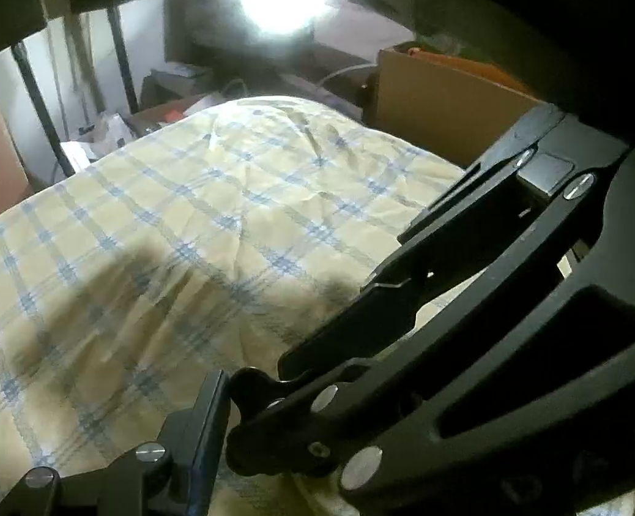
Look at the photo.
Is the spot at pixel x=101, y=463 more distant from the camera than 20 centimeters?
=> No.
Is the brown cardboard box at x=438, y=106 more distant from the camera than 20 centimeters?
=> Yes.
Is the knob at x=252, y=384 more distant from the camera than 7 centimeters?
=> Yes.
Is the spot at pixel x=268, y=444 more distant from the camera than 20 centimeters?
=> No.
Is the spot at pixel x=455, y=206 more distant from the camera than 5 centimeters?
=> Yes.
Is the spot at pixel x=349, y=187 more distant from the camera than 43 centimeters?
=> No.
